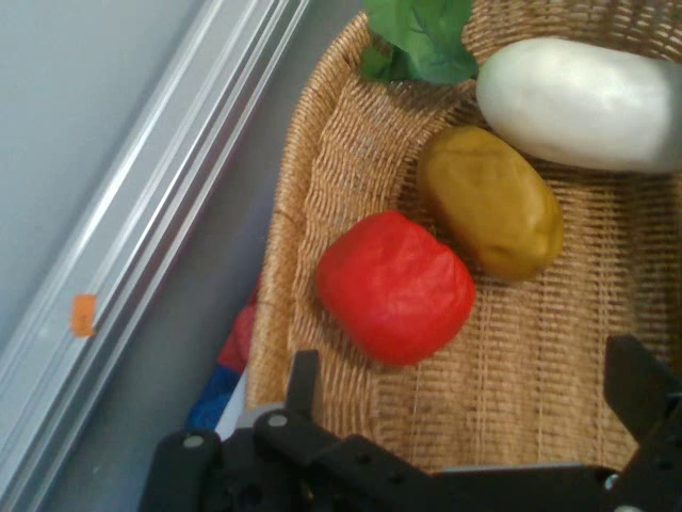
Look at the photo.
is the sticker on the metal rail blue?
no, the sticker on the metal rail is orange.
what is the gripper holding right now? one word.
nothing
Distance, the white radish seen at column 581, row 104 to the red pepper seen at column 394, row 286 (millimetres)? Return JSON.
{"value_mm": 127}
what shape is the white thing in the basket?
it's a long, rounded oval shape.
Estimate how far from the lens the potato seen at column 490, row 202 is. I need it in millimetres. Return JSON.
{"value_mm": 307}
